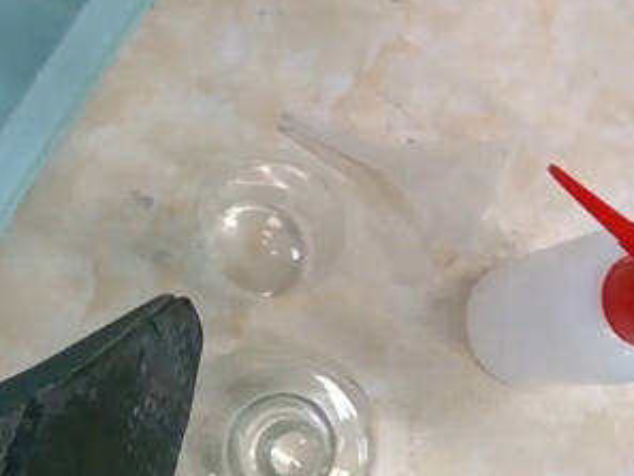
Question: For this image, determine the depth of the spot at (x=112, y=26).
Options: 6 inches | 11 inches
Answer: 11 inches

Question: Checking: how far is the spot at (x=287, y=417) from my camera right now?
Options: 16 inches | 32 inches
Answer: 16 inches

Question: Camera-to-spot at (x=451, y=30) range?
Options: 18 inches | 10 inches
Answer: 18 inches

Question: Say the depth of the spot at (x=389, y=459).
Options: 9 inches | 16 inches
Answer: 16 inches

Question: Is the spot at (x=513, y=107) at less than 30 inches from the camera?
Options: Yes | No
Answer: Yes

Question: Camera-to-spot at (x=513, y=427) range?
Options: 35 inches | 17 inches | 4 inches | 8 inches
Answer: 17 inches

